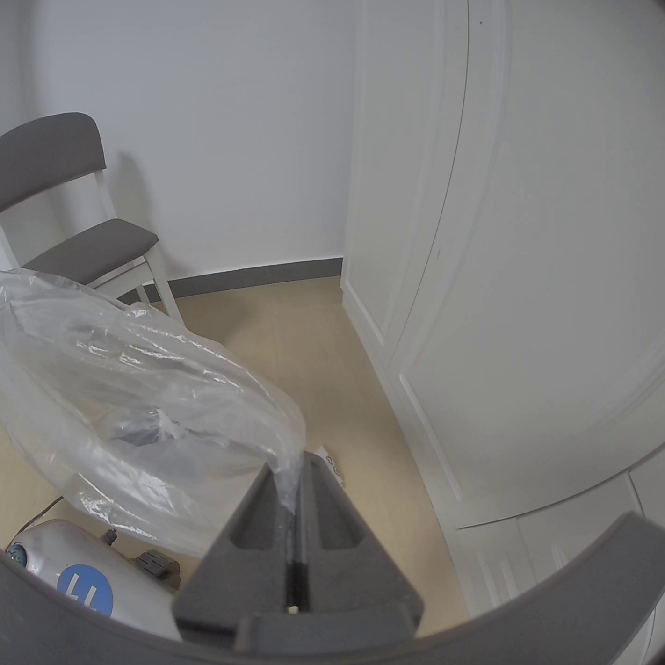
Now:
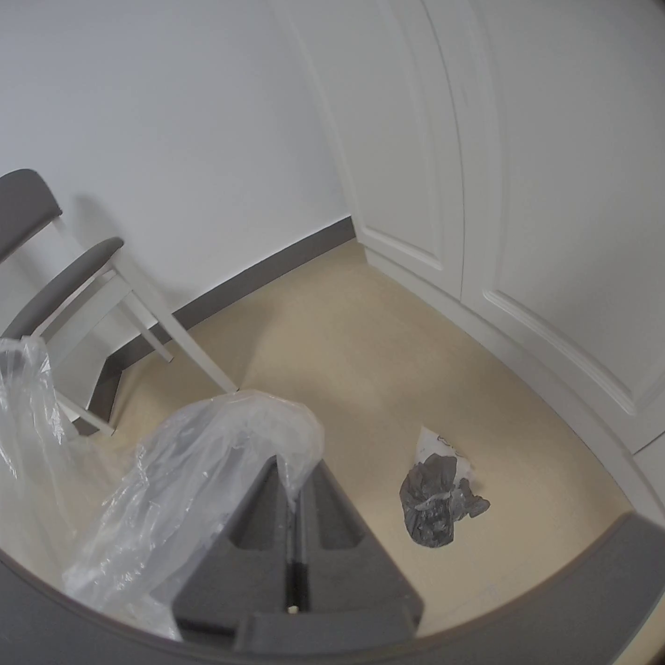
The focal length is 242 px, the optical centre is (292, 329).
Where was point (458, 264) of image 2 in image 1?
[393, 348]
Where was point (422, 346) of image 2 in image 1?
[348, 390]
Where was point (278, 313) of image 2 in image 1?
[255, 318]
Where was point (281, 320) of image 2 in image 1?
[255, 324]
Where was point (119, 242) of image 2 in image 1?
[156, 240]
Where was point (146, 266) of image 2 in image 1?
[160, 235]
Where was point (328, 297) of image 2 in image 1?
[298, 321]
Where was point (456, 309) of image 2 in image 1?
[383, 374]
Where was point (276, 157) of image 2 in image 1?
[304, 189]
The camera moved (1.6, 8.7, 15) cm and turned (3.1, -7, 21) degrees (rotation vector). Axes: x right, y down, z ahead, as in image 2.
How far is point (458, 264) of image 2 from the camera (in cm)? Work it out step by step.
Same point in image 1: (393, 348)
Lens distortion: too large to triangulate
Depth by eye ~ 36.9 cm
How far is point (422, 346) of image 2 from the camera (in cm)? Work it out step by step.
Same point in image 1: (348, 390)
Lens distortion: too large to triangulate
Depth by eye ~ 48.4 cm
